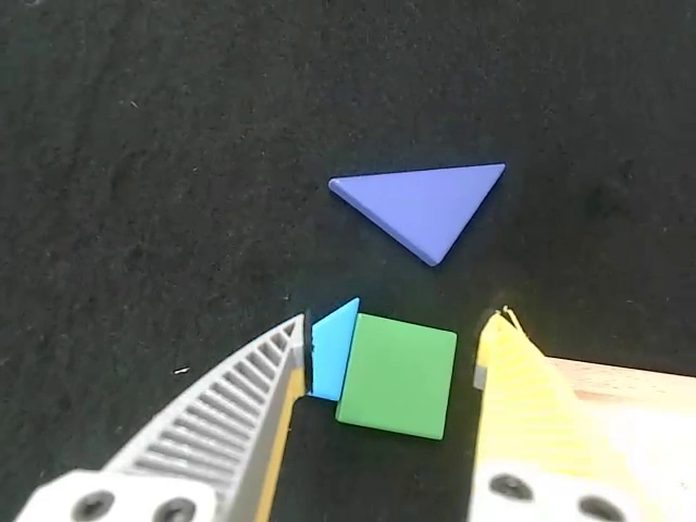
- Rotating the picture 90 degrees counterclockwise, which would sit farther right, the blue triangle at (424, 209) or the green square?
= the green square
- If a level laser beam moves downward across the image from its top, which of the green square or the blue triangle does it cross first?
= the blue triangle
